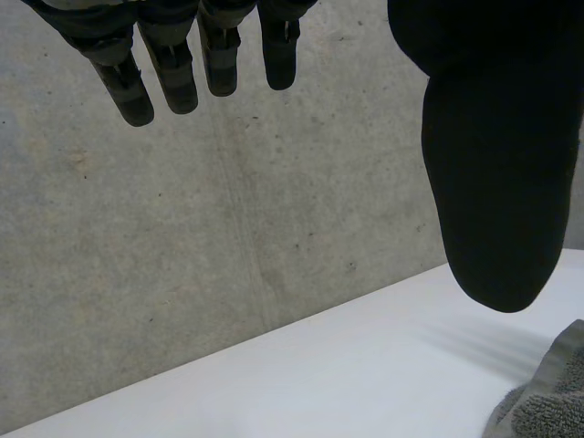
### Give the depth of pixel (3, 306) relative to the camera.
22.5 inches

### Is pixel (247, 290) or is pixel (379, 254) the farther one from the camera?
pixel (379, 254)

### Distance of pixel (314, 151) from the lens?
30.0 inches

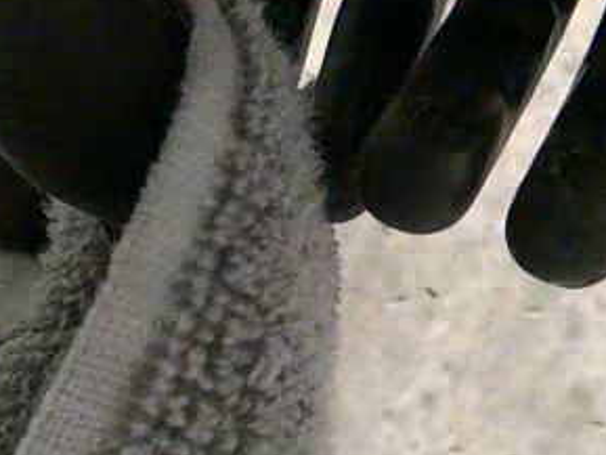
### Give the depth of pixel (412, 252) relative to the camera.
24.8 inches

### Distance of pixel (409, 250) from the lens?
24.8 inches

